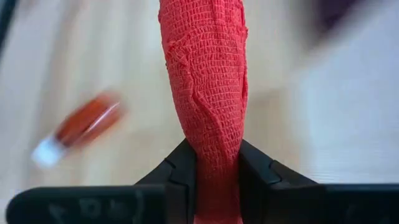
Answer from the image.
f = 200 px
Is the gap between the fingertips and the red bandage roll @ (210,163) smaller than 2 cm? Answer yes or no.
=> No
